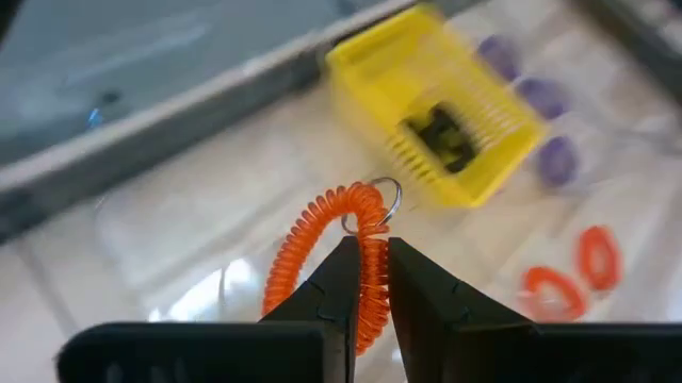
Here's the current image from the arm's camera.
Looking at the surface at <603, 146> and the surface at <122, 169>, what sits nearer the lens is the surface at <122, 169>.
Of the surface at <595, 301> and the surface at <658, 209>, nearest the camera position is the surface at <595, 301>.
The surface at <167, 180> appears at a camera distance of 24 cm.
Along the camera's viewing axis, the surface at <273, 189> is 26 cm out.
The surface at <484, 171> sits 27 cm from the camera.
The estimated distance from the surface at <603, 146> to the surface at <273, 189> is 37 cm.
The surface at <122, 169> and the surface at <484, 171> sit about 26 cm from each other.
